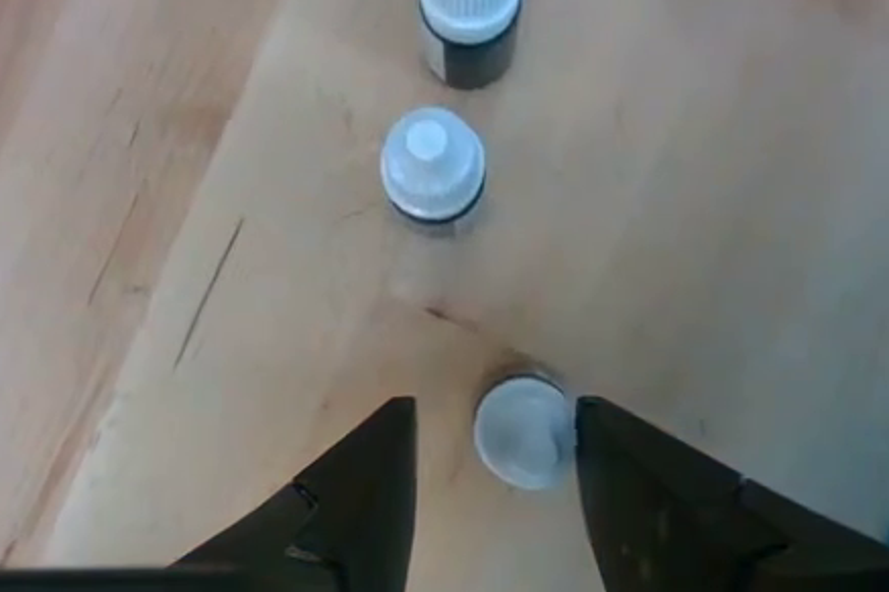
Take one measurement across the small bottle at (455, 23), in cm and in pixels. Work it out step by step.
True size: about 1.7 cm
Edge pixels: (422, 23), (517, 23)
Size in pixels = 517 - 422 = 95 px
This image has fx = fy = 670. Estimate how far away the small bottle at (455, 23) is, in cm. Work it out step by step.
Depth = focal length * true size / size in pixels = 670 * 1.7 / 95 = 12.0 cm
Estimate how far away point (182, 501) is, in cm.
14.6
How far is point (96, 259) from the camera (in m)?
0.145
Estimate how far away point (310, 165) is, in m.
0.143
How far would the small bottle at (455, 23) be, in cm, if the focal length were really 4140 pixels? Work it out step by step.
Depth = focal length * true size / size in pixels = 4140 * 1.7 / 95 = 74.1 cm
